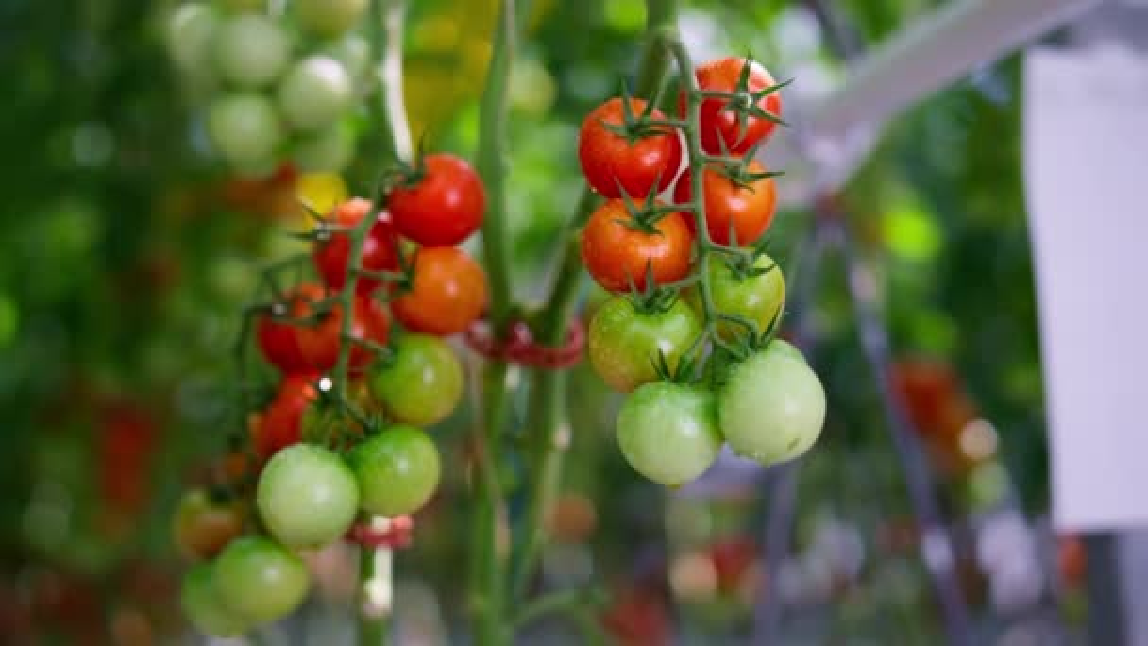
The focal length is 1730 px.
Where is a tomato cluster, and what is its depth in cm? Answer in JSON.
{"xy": [354, 420], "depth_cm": 51.9}
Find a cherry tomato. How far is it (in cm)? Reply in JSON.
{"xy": [771, 407], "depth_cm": 42.1}
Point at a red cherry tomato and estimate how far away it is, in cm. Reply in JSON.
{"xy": [733, 204], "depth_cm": 44.8}
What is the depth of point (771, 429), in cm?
42.3
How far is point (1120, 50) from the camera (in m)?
0.691
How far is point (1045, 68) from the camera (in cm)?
65.9
